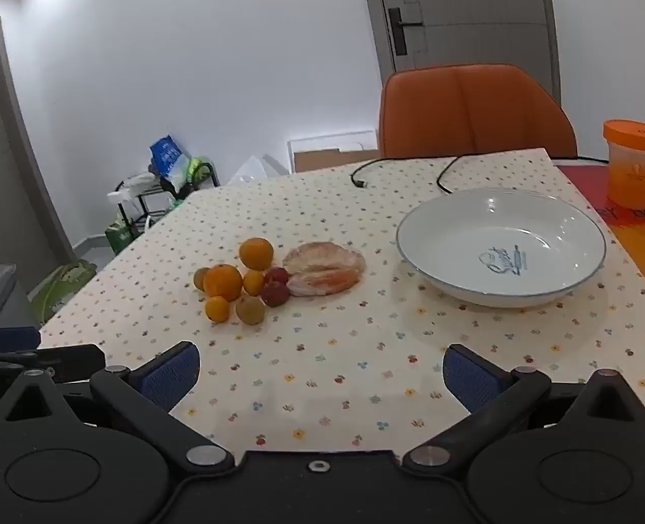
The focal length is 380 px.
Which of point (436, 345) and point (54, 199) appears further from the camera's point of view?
point (54, 199)

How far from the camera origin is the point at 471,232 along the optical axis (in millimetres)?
400

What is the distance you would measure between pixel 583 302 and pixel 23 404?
369mm

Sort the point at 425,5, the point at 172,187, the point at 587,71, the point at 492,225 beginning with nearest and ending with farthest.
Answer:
the point at 492,225 → the point at 587,71 → the point at 425,5 → the point at 172,187

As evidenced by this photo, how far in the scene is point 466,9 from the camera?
137.3cm

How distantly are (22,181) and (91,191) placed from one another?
0.59 meters

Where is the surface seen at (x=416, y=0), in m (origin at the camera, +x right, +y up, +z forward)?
(0.433, 1.186, 1.405)

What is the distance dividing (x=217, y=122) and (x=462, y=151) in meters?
1.55

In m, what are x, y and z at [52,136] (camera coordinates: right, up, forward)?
(-2.001, 0.918, 2.197)

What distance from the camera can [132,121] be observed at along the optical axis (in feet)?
6.64

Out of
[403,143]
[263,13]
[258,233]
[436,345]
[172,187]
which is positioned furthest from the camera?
[172,187]

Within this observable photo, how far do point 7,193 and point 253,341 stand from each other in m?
2.81

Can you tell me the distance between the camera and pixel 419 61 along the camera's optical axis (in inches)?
61.56

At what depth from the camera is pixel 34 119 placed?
6.801 ft

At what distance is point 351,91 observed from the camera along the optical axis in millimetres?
1726

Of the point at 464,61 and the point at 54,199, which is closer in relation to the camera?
the point at 464,61

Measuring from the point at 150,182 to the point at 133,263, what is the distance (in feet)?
5.70

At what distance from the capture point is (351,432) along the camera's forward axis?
0.23m

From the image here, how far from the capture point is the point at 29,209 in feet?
7.26

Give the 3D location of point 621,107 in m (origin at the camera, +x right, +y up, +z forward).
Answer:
(1.035, 0.526, 0.932)

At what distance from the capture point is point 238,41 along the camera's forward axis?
1675 mm

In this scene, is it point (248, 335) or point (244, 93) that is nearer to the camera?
point (248, 335)

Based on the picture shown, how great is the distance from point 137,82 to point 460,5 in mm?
1801
